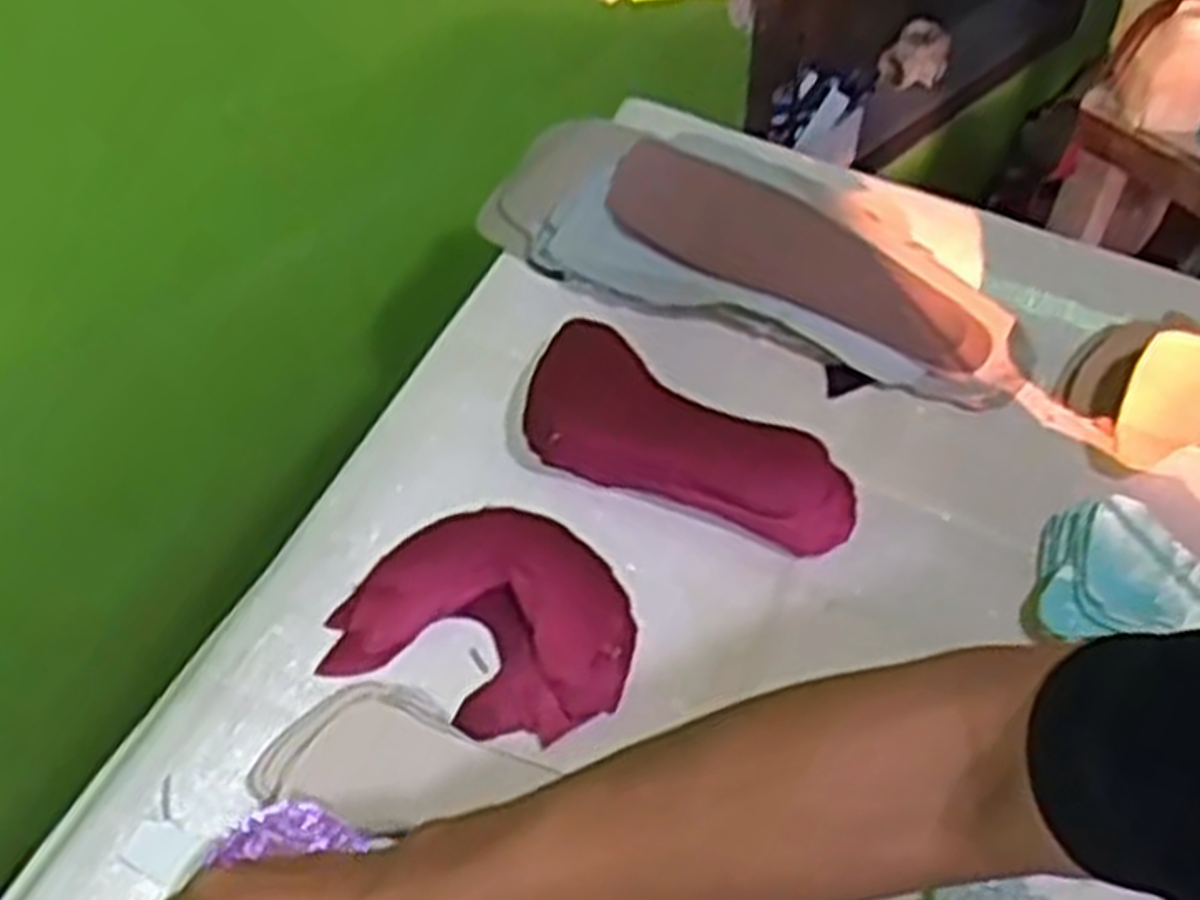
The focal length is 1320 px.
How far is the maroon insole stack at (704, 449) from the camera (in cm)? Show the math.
Edge pixels: (531, 372), (852, 533)
Real size ≈ 20.9 cm
Apparent size = √((852 - 531)² + (533 - 372)²) = 359 px
Depth = focal length · real size / apparent size = 1320 · 20.9 / 359 = 76.8 cm
